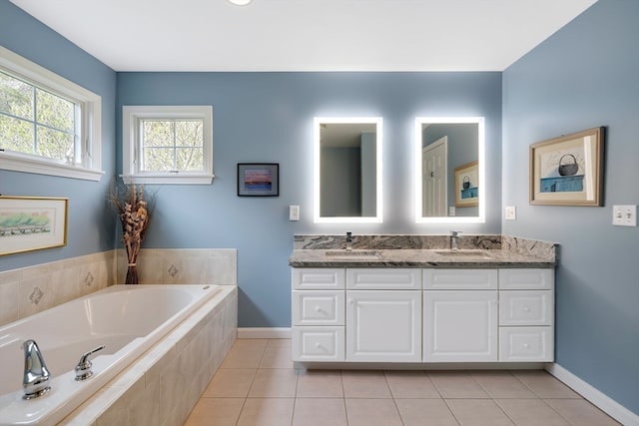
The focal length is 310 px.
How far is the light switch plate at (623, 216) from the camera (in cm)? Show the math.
Endpoints: (612, 215), (637, 215)
Actual size ≈ 12.9 cm
Size in the image = 637 − 612 = 25 px
Depth = focal length × actual size ÷ size in the image = 310 × 12.9 ÷ 25 = 160.0 cm
